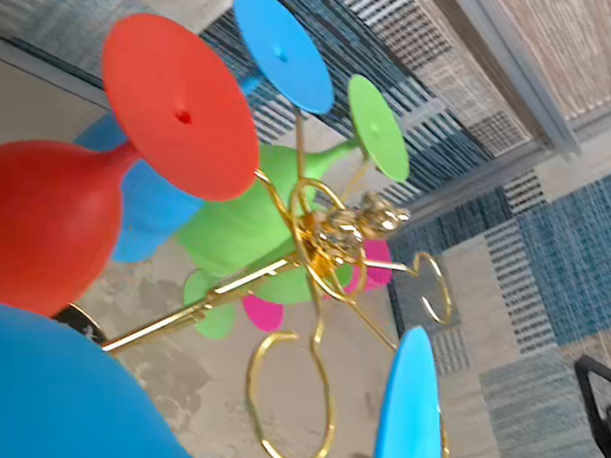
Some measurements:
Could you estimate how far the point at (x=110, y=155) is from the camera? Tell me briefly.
Estimated at 25.2 cm.
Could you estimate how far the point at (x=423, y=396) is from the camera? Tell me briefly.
Estimated at 13.6 cm.
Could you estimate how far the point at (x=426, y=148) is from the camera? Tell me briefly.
Estimated at 93.4 cm.
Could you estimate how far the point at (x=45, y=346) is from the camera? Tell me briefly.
Estimated at 15.1 cm.
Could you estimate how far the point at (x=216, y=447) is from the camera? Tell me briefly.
Estimated at 59.3 cm.
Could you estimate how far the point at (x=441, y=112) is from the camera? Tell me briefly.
Estimated at 85.1 cm.
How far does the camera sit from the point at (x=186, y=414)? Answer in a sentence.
Its depth is about 58.1 cm.
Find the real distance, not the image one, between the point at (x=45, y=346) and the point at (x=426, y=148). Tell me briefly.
~84.0 cm
